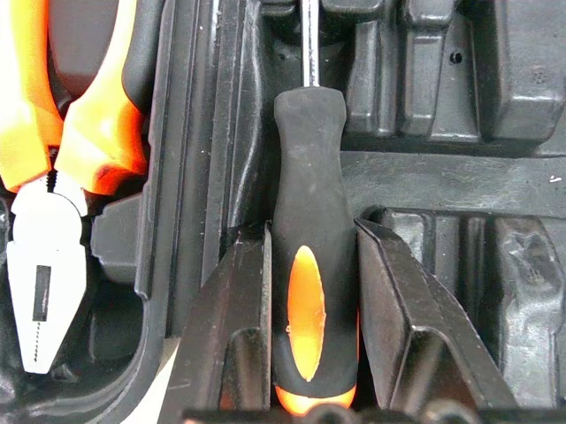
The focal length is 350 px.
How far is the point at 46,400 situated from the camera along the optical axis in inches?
3.68

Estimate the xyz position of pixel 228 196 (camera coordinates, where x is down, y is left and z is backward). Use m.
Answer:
(-0.005, 0.014, -0.090)

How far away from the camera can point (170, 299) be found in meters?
0.09

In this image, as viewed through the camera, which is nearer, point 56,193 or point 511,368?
point 511,368

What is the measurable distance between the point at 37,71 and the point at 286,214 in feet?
0.27

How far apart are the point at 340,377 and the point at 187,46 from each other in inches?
3.73

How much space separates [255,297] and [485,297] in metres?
0.06

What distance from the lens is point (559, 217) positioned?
0.10m

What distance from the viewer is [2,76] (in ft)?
0.31

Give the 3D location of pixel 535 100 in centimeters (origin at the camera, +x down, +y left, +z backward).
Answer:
(-3.0, -6.6, -8.8)

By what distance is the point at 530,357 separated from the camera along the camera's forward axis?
7.6 centimetres

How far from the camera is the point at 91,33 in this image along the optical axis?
0.323 feet

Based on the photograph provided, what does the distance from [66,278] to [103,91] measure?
5.2 centimetres

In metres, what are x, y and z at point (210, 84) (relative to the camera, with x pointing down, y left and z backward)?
(-0.035, 0.019, -0.092)

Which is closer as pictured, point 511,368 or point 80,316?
point 511,368

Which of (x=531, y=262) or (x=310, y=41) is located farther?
(x=310, y=41)

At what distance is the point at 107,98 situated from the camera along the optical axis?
9.3 cm

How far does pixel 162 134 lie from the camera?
0.292ft

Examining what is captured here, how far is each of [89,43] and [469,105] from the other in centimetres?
11.1

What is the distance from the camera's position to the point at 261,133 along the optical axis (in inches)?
3.76

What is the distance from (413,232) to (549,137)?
0.05 meters
